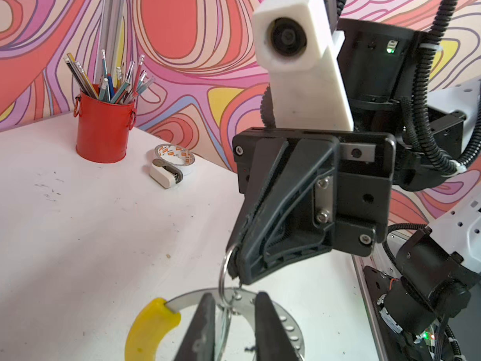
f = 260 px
would 0.034 metres of forward travel leave the gripper short of the glossy yellow plastic sleeve
(yes/no)
No
Looking at the image, is the glossy yellow plastic sleeve situated on the gripper's left or right?
Left
In the robot's wrist image, does the tool tip move up or down to aim at the glossy yellow plastic sleeve?
Down
